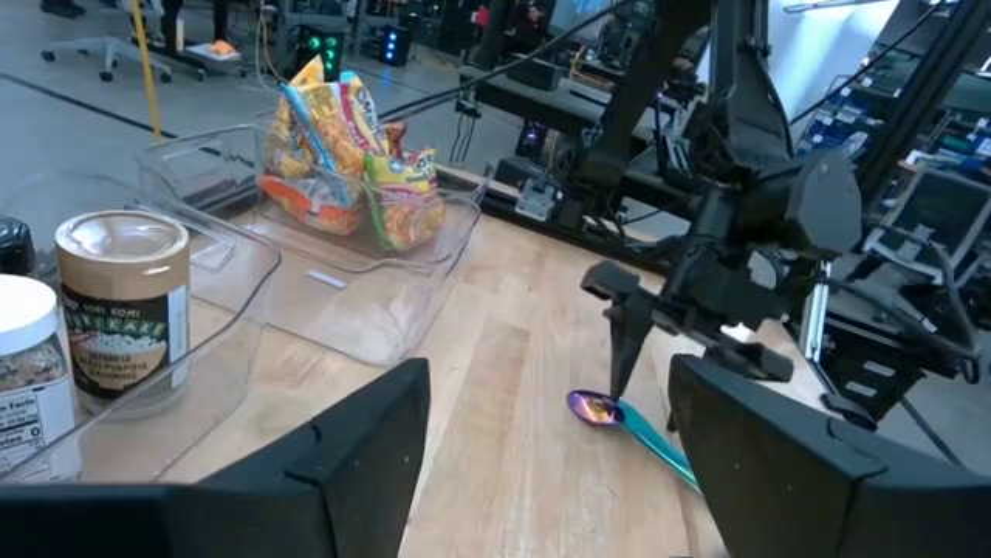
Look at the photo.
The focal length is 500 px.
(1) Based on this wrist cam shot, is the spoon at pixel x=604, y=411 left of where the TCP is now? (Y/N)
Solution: N.
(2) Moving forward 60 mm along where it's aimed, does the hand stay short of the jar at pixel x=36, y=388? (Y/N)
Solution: Y.
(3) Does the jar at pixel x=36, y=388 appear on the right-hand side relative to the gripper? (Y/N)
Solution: N.
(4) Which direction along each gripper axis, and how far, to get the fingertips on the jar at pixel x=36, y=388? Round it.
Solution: You'd move 21 cm to the left, 6 cm down and 9 cm forward.
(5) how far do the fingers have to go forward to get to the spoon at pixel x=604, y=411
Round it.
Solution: It's 28 cm.
